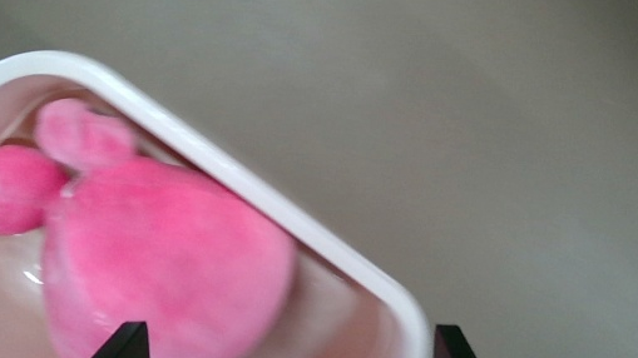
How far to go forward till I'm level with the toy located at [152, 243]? 14.6 centimetres more.
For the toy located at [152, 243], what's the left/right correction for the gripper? Approximately 10.1 centimetres left.
